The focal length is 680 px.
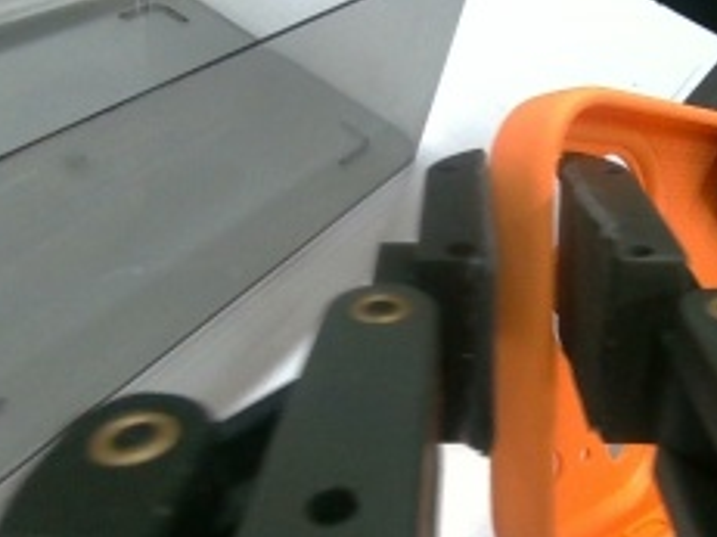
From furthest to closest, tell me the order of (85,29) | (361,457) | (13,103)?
(85,29) → (13,103) → (361,457)

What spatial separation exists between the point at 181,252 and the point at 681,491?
0.149 metres

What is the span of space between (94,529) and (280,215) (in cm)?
17.6

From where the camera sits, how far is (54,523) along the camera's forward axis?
5.2 centimetres

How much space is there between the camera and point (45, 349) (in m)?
0.169

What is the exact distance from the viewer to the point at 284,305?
0.237m

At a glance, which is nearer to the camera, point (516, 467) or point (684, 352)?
point (684, 352)

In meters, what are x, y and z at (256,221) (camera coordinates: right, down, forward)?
(-0.030, -0.014, 0.214)

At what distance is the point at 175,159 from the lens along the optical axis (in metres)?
0.161

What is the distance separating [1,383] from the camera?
0.164 metres

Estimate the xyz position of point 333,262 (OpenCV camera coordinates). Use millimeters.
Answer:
(-8, -2, 252)

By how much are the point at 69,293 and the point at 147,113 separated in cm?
4.6

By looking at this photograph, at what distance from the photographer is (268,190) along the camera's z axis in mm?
207

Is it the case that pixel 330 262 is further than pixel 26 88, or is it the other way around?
pixel 26 88

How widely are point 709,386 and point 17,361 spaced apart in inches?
5.91

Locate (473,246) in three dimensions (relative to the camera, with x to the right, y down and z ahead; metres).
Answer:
(0.014, -0.003, 0.081)

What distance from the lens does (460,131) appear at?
31.5 centimetres

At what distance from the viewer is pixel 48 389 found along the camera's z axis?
0.181 metres

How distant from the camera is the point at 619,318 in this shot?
75mm

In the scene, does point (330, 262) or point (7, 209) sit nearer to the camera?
point (7, 209)

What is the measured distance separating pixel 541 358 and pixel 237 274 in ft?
0.474

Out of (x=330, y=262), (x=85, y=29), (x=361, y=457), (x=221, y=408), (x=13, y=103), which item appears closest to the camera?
(x=361, y=457)

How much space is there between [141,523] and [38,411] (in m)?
0.150
